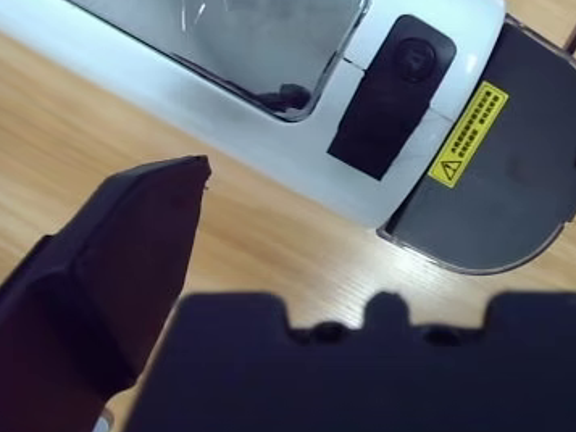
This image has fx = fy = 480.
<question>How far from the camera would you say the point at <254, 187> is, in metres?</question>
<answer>Roughly 0.379 metres</answer>
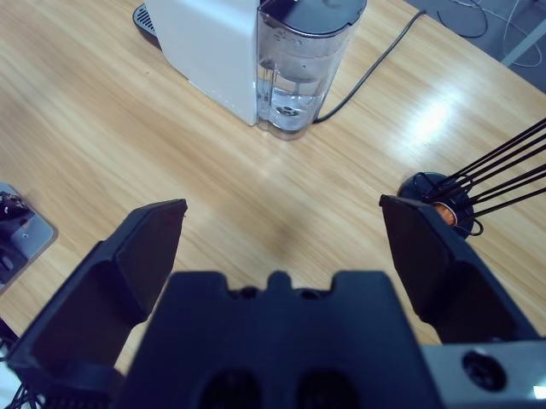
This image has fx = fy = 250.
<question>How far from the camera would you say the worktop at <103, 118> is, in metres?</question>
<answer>Roughly 0.357 metres</answer>
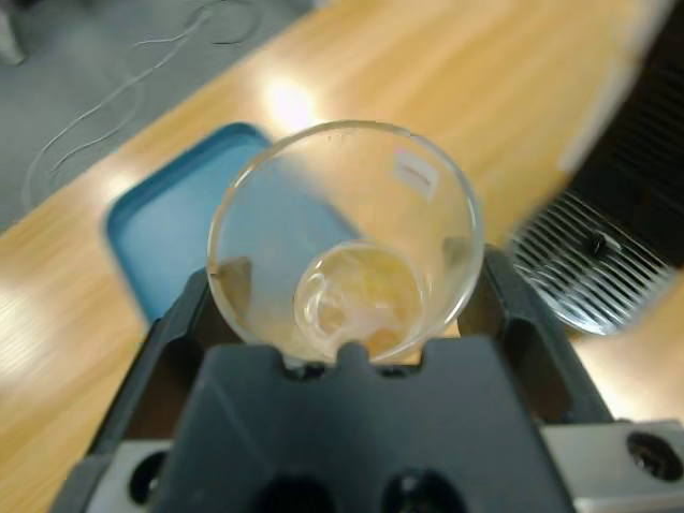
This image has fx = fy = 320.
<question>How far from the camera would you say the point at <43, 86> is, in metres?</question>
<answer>Roughly 1.803 metres</answer>
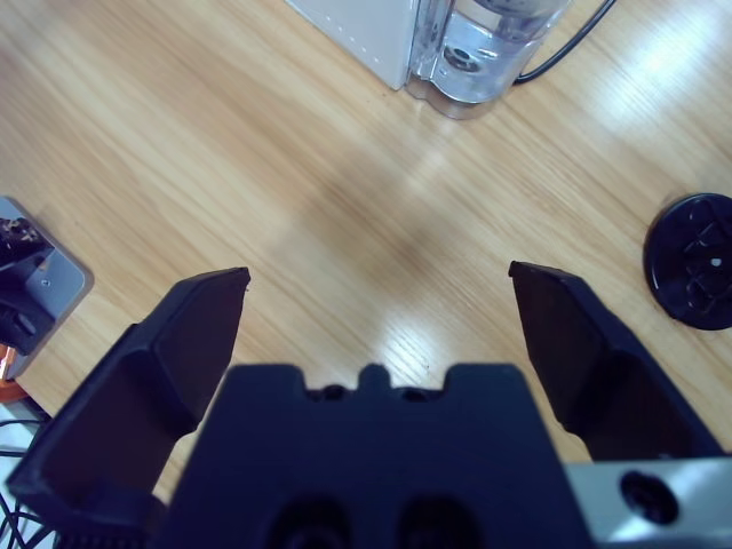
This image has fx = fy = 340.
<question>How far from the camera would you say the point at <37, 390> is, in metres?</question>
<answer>Roughly 0.268 metres</answer>
